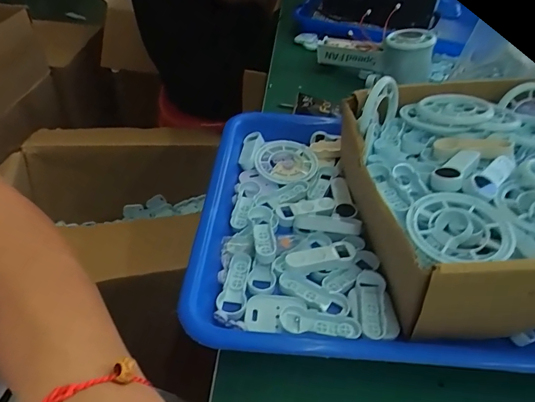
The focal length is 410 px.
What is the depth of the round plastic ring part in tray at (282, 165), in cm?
36.9
